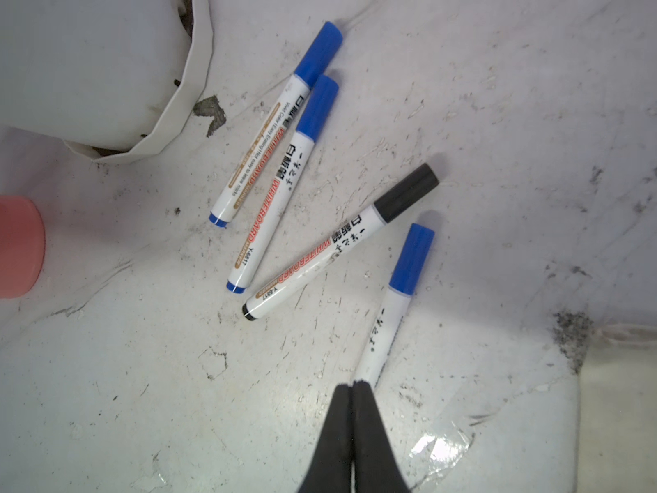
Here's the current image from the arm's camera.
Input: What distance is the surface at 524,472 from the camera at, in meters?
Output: ~0.130 meters
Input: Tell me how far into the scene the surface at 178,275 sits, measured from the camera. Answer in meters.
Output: ~0.219 meters
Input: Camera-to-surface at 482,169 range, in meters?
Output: ~0.138 meters
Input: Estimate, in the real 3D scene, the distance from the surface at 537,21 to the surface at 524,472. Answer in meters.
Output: ~0.209 meters
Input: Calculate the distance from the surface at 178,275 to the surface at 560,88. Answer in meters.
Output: ~0.261 meters
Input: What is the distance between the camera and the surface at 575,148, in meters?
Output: ~0.122 meters
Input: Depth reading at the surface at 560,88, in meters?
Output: ~0.124 meters
